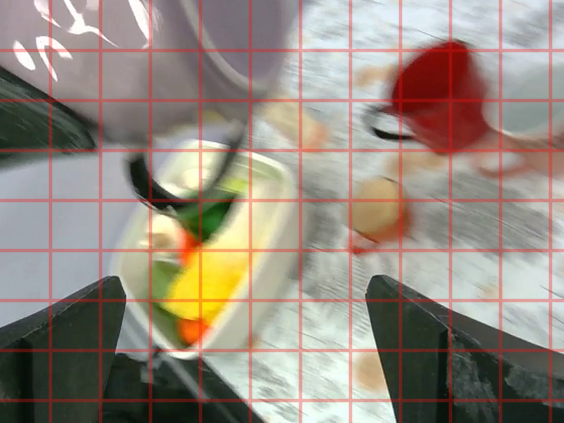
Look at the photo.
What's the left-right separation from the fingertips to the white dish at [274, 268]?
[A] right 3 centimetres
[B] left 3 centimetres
A
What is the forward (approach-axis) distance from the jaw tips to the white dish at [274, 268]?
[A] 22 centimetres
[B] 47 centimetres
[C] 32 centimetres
A
